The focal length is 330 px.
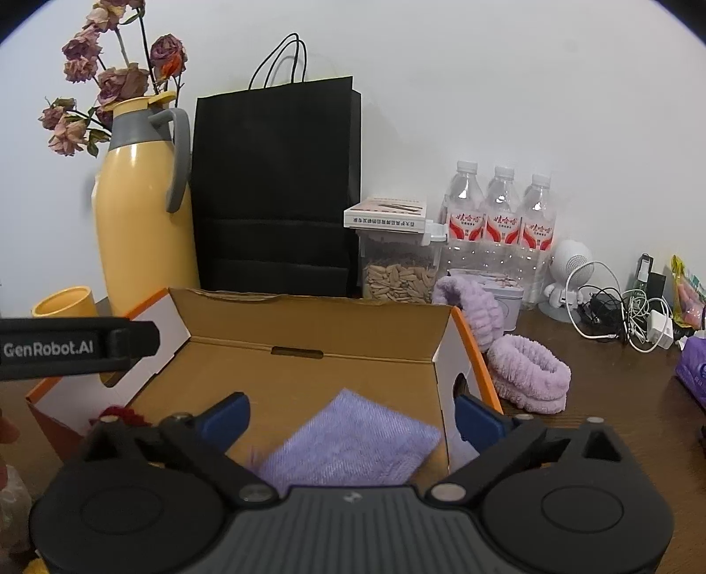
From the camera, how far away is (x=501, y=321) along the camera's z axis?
0.35 metres

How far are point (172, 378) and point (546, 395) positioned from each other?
36.9 centimetres

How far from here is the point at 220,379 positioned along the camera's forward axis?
312 mm

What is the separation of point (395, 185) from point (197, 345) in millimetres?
384

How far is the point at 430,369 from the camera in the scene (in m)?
0.34

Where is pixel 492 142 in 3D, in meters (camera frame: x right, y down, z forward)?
(0.224, -0.286, 0.442)

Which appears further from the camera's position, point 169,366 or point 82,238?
point 82,238

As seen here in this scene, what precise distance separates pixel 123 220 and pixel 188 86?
0.36 m

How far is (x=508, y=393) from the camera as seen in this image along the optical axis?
0.942ft

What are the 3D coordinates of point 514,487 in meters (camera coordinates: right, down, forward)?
(0.032, 0.034, 0.054)

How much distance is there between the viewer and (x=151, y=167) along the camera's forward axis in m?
0.30

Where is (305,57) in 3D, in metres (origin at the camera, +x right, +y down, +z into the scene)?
(-0.082, -0.437, 0.415)

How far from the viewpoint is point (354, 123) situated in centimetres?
38.0

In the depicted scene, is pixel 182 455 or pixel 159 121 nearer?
pixel 182 455

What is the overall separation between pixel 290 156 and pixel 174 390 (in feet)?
1.07

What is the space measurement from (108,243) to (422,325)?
38.9 centimetres

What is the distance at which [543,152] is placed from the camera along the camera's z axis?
1.409 ft

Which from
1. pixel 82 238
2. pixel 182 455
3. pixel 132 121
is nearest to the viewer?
pixel 182 455

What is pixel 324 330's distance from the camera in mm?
348

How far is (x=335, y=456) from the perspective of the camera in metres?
0.22

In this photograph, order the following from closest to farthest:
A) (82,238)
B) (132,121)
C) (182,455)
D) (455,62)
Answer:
(182,455)
(132,121)
(455,62)
(82,238)

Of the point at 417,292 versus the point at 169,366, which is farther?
the point at 417,292

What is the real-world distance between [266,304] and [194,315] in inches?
3.90
